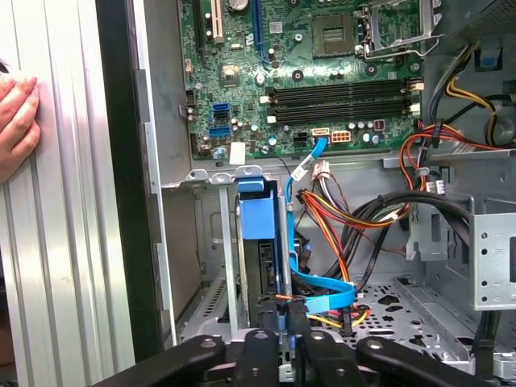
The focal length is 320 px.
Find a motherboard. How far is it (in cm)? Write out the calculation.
Location: (280, 76)
Edges: (184, 80), (421, 72)
Size in pixels = sqrt((421 - 184)^2 + (80 - 72)^2) = 237 px
Actual size ≈ 25.2 cm
Distance from the camera = focal length * actual size / size in pixels = 320 * 25.2 / 237 = 34.0 cm
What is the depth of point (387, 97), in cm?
33.2
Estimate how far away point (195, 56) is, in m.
0.347
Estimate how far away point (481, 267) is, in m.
0.197
